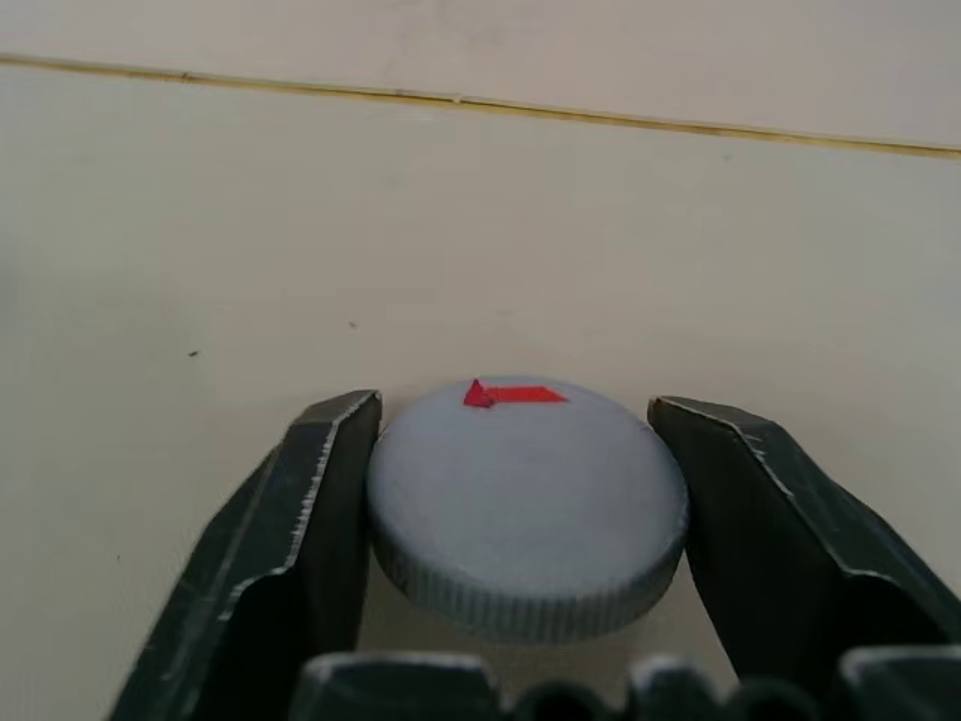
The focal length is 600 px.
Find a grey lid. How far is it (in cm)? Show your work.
Position in the image: (529, 521)
Endpoints: (371, 509), (686, 509)
Size in the image = 686 - 371 = 315 px
Real size ≈ 4.3 cm
Depth = focal length · real size / size in the image = 600 · 4.3 / 315 = 8.2 cm
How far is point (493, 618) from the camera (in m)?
0.070
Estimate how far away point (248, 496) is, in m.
0.064
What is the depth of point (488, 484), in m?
0.082
